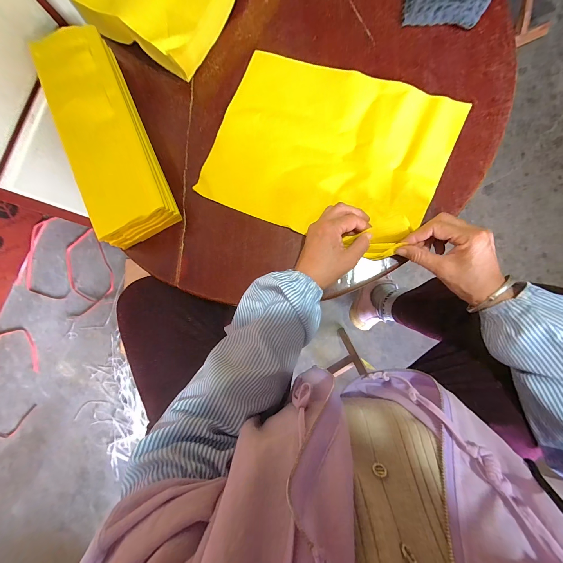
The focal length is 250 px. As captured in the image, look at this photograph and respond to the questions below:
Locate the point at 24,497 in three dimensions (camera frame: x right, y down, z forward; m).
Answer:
(-1.068, 0.896, 1.056)

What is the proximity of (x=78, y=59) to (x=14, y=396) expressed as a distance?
132.3 centimetres

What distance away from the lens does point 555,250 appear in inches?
31.90

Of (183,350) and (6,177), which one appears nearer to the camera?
(183,350)

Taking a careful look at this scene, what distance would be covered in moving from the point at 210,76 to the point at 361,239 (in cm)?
39.4

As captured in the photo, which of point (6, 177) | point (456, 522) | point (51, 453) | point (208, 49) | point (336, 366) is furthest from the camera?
point (51, 453)

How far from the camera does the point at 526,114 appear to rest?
2.747 ft

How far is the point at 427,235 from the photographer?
0.332 metres

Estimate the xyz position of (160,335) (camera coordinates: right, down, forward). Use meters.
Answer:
(-0.197, 0.088, 0.414)

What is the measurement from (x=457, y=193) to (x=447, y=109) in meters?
0.127

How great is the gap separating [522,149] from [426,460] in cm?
107.5

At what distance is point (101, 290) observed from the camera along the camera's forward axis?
103.4 cm

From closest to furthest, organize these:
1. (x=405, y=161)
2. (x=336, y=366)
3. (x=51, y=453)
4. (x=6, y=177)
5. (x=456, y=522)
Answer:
(x=456, y=522) → (x=405, y=161) → (x=6, y=177) → (x=336, y=366) → (x=51, y=453)

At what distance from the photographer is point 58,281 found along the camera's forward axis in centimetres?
107.1

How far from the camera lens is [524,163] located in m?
0.817

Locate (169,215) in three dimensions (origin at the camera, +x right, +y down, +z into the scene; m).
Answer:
(-0.177, -0.104, 0.402)

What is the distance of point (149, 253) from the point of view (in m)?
0.448

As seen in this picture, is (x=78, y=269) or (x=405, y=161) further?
(x=78, y=269)

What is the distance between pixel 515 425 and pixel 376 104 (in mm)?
478

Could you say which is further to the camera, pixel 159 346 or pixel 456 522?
pixel 159 346

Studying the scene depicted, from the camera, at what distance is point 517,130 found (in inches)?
32.89

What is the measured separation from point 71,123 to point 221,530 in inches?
21.48

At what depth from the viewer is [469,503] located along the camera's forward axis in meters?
0.177
